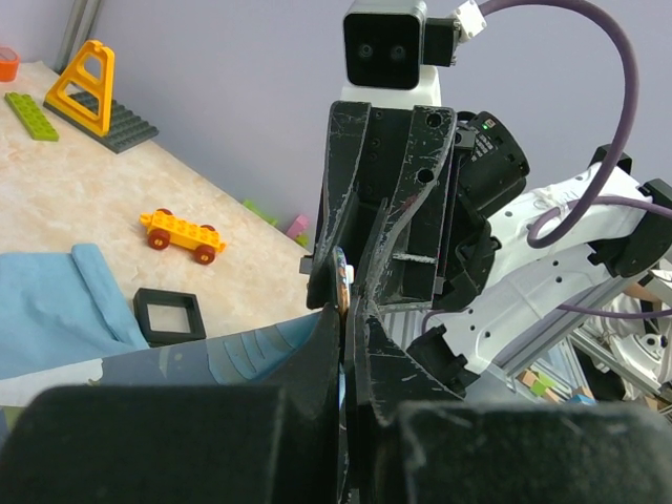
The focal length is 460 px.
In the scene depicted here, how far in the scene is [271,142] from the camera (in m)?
0.836

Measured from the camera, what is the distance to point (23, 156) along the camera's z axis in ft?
1.981

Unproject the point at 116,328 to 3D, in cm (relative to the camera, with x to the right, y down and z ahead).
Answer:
(-22.8, 7.9, 47.6)

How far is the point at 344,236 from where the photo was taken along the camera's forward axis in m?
0.199

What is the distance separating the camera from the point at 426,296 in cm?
22.7

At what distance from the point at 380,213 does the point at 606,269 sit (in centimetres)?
39.1

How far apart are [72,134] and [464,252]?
0.633 metres

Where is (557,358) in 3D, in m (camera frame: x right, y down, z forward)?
(0.557, 0.268, 1.118)

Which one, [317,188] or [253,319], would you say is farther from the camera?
[317,188]

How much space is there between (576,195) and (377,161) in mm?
272

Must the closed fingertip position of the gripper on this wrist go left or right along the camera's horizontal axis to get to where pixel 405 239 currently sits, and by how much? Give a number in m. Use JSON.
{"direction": "right", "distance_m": 0.030}

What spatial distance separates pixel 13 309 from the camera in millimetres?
434

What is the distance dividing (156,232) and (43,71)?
16.21 inches

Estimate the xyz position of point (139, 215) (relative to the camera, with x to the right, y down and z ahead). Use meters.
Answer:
(-0.277, -0.051, 0.647)

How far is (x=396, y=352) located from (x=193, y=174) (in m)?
0.771

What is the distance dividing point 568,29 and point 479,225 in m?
0.507

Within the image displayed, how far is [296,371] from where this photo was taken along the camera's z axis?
0.089 metres

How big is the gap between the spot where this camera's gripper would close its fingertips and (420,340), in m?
0.439

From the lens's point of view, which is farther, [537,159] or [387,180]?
[537,159]

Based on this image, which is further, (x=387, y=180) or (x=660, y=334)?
(x=660, y=334)

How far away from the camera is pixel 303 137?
82.2 centimetres

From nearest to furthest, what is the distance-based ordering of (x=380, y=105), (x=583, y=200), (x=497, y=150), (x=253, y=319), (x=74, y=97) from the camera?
(x=380, y=105), (x=497, y=150), (x=583, y=200), (x=253, y=319), (x=74, y=97)

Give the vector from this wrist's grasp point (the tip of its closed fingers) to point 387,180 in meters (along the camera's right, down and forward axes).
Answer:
(0.021, -0.055, 0.076)

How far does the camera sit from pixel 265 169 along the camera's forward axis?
862 millimetres

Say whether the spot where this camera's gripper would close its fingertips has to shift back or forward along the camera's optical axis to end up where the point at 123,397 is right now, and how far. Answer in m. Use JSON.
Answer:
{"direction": "back", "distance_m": 0.115}

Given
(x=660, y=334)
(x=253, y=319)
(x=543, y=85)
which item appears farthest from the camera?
(x=660, y=334)

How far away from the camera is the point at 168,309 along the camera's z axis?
1.815ft
